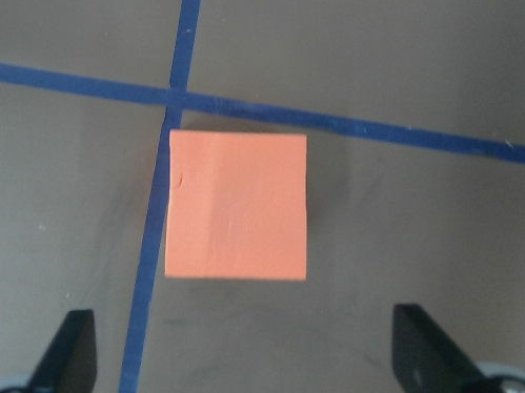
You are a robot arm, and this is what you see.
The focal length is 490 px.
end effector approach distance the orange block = 4.9 cm
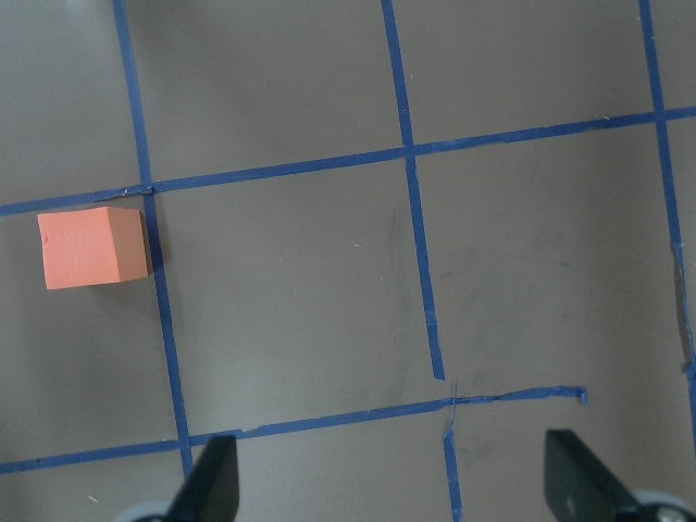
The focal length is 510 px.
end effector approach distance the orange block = 24.8 cm
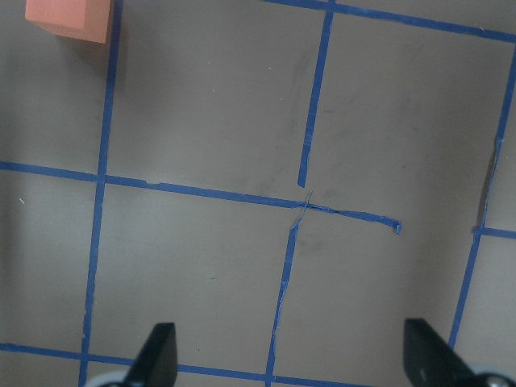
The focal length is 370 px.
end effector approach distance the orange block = 23.8 cm
